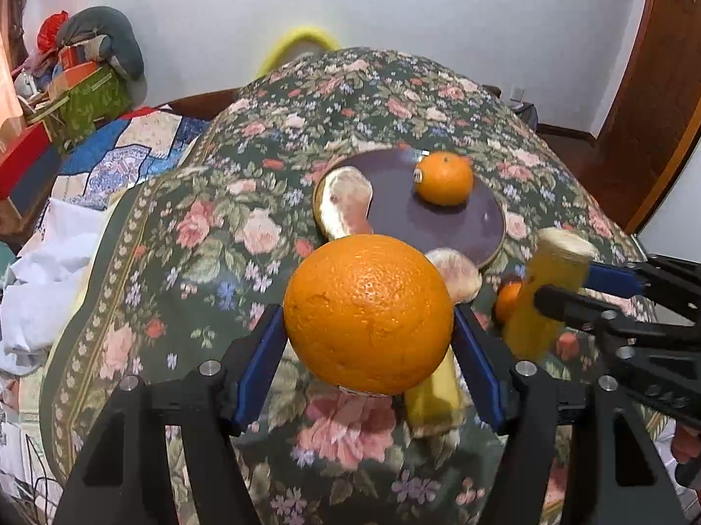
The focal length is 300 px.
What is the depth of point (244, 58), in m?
1.214
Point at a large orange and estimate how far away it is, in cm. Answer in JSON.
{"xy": [367, 305], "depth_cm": 9.1}
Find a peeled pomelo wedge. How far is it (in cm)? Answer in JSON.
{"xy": [462, 277], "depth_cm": 21.0}
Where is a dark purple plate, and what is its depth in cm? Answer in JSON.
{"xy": [470, 228], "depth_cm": 29.6}
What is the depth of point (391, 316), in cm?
9.2
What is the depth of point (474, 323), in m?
0.098
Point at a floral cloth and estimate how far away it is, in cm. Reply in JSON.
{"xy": [204, 244], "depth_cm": 23.6}
